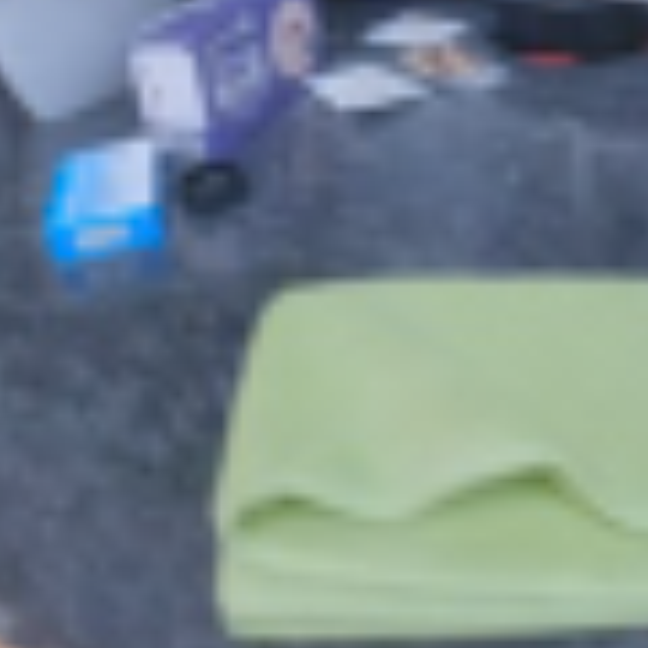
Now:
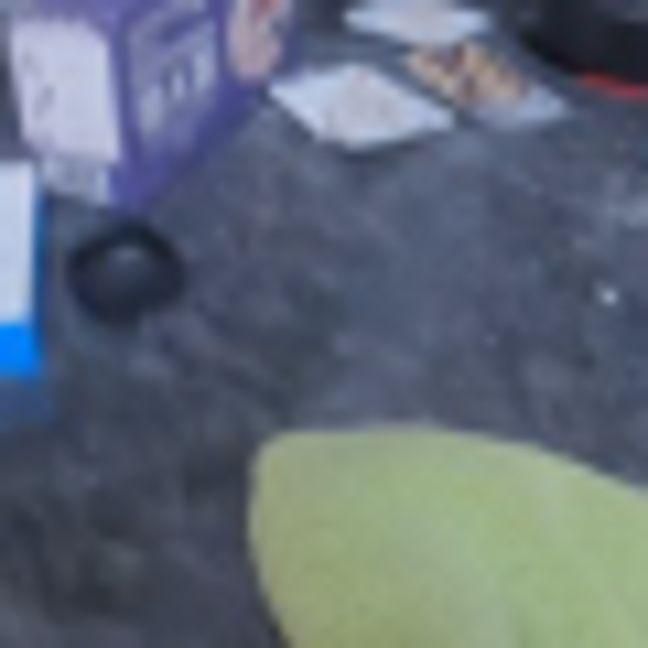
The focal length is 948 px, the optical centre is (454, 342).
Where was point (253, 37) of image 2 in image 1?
[290, 49]
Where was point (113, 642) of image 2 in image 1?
[201, 349]
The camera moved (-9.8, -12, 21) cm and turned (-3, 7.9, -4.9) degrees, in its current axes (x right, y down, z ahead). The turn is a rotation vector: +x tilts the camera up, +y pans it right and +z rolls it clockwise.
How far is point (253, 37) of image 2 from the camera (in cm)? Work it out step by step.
Match in image 1: (290, 49)
Lens distortion: too large to triangulate
Depth ~ 46.2 cm
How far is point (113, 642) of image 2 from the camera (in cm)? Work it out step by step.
Match in image 1: (201, 349)
Lens distortion: too large to triangulate
Depth ~ 24.8 cm
